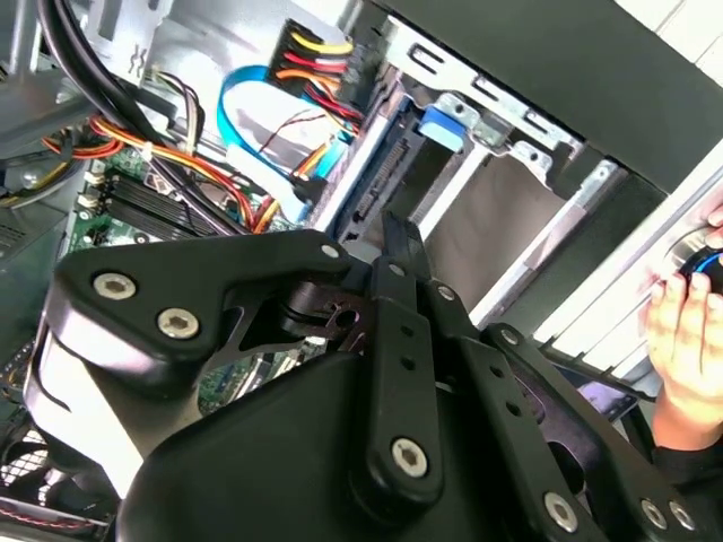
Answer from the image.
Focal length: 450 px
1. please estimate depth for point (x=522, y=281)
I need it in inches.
7.4 in
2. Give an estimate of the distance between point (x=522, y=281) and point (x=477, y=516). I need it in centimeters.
13.4 cm
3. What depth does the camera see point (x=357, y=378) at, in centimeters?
8.5 cm
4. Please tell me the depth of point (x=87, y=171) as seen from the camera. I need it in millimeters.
309 mm
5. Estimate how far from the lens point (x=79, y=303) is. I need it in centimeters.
6.6 cm
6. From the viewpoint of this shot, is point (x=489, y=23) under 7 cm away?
No
